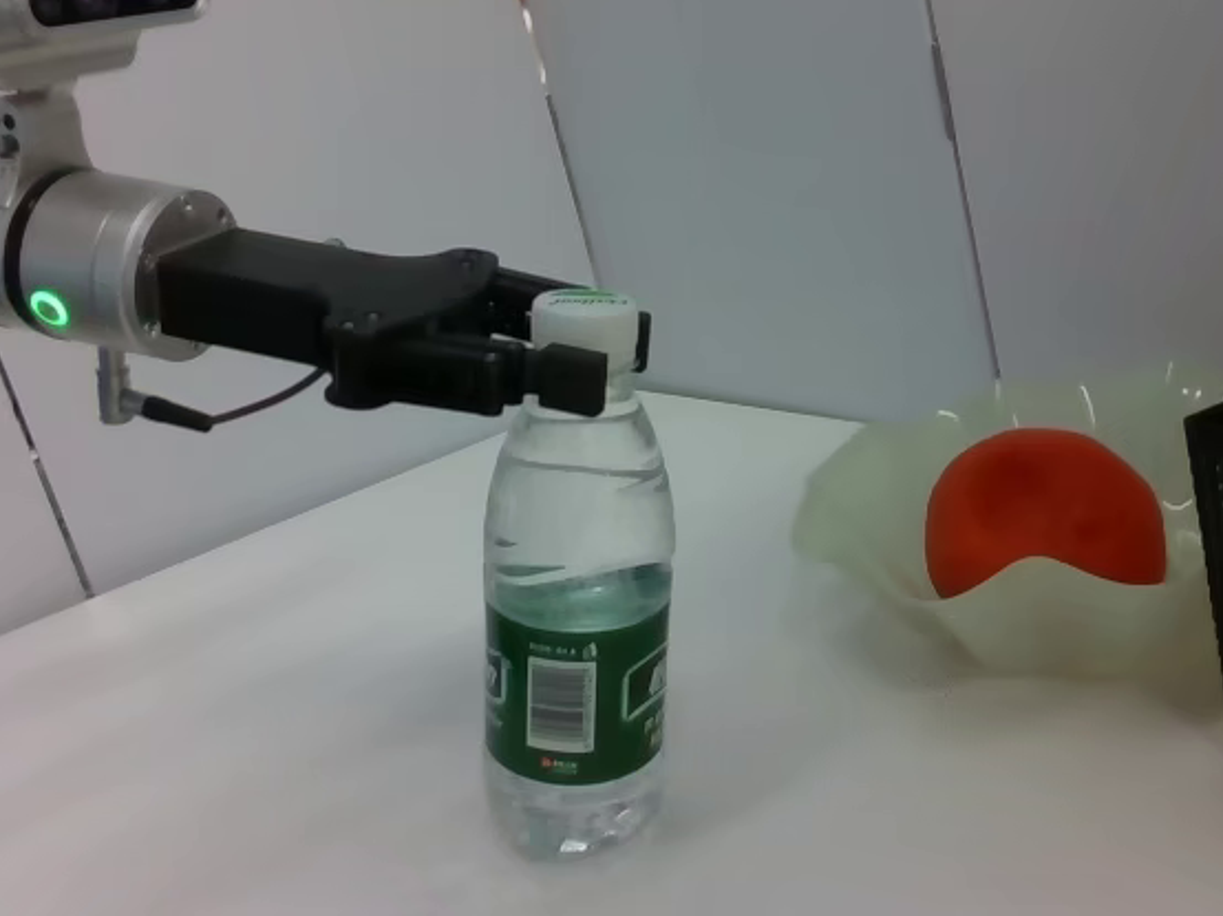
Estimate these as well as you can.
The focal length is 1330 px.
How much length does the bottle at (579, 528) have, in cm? Around 18.3 centimeters.
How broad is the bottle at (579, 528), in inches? Around 2.2 inches.
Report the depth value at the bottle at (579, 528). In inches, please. Around 15.6 inches.
